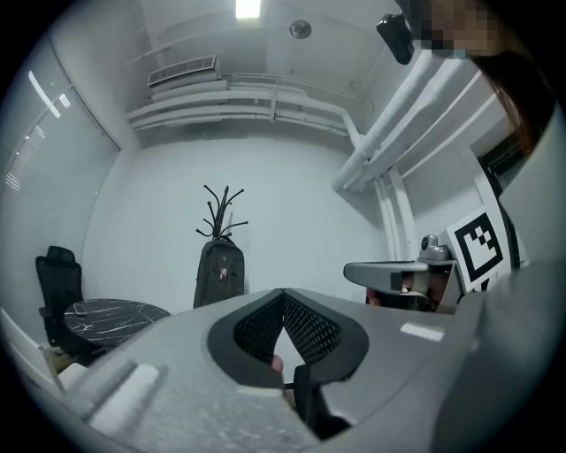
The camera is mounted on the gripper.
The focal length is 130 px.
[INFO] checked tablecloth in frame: false
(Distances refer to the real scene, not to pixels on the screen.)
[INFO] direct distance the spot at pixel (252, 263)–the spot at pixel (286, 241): 34.3 centimeters
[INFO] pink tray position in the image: no pink tray in view
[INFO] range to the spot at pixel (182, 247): 101.2 centimeters
